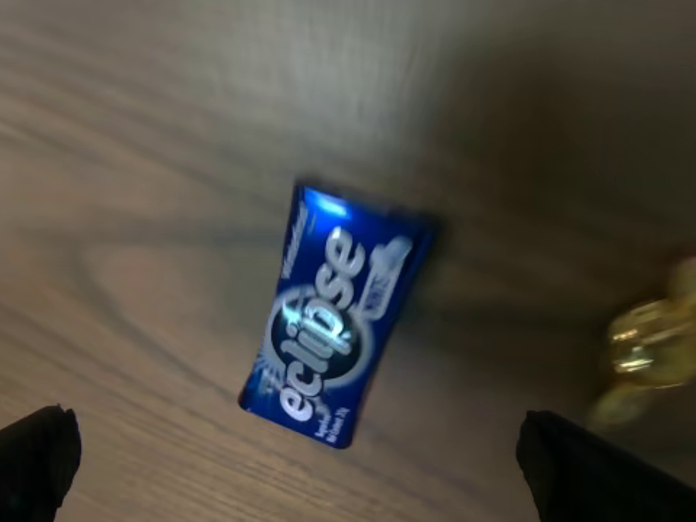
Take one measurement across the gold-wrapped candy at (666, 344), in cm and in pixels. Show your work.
Physical size ≈ 2.3 cm
Opposite edges: (634, 307), (695, 377)
Size in pixels = sqrt((695 - 634)^2 + (377 - 307)^2) = 93 px
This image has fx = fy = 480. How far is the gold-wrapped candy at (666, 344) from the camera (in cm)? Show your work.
Depth = focal length * physical size / size in pixels = 480 * 2.3 / 93 = 11.9 cm
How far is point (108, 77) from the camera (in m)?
0.152
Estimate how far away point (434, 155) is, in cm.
13.4
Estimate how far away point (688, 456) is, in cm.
14.1
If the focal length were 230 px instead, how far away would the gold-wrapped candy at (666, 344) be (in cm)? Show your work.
Depth = focal length * physical size / size in pixels = 230 * 2.3 / 93 = 5.7 cm
